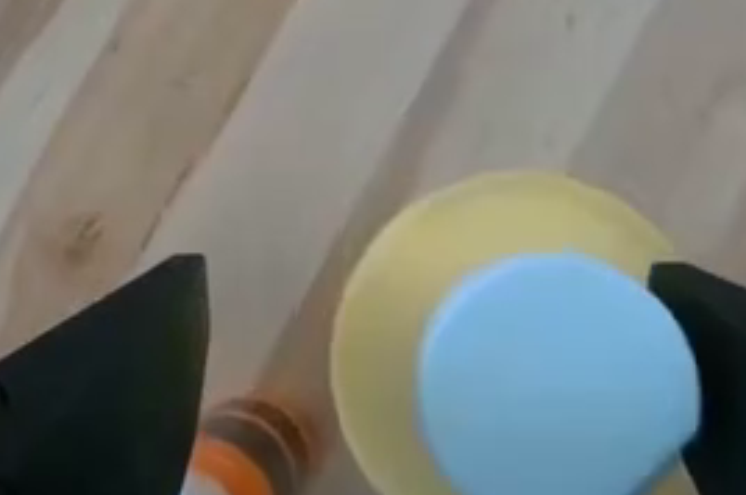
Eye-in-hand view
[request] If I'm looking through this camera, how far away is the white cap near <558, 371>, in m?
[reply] around 0.091 meters
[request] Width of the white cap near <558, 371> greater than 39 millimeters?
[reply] no
